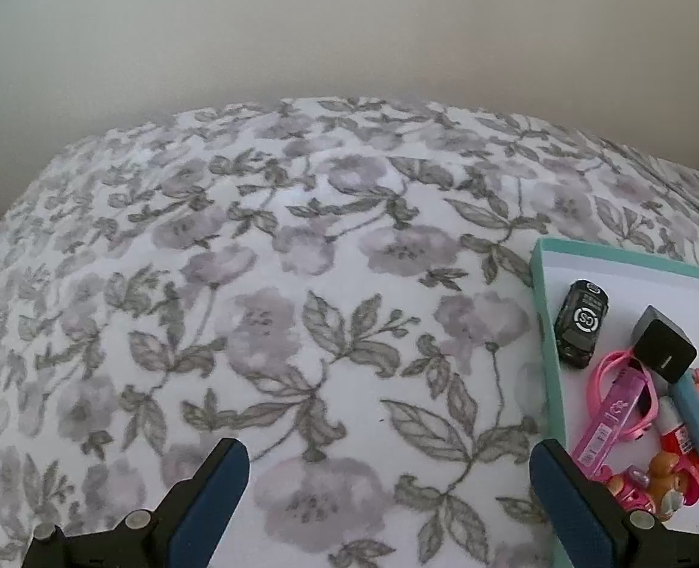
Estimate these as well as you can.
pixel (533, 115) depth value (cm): 45.4
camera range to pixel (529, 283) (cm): 25.9
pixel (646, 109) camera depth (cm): 37.6
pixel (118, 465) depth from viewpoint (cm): 19.9
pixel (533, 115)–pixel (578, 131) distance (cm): 7.3
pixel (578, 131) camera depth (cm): 41.0
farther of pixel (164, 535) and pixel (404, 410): pixel (404, 410)
